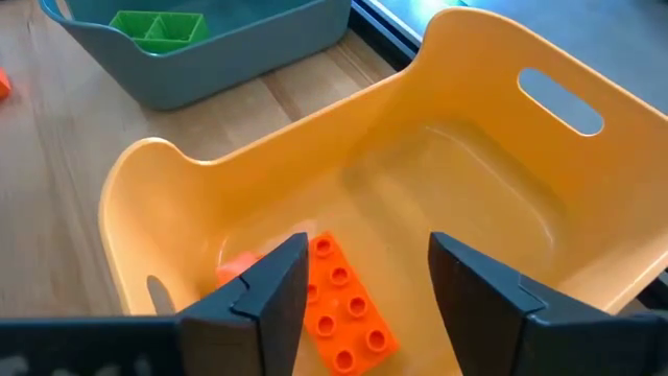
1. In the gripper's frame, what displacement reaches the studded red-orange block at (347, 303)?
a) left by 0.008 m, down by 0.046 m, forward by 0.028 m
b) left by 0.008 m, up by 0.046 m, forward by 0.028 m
a
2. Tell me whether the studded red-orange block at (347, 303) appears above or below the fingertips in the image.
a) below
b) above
a
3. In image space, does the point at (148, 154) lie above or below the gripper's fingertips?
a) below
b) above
b
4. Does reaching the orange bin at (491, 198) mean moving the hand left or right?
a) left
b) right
b
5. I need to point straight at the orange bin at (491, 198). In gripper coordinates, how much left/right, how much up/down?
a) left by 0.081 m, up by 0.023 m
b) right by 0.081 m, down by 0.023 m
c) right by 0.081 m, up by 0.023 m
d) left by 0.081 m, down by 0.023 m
b
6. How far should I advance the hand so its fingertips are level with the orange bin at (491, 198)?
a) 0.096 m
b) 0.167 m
a
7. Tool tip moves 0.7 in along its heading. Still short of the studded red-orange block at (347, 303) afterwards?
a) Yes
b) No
a
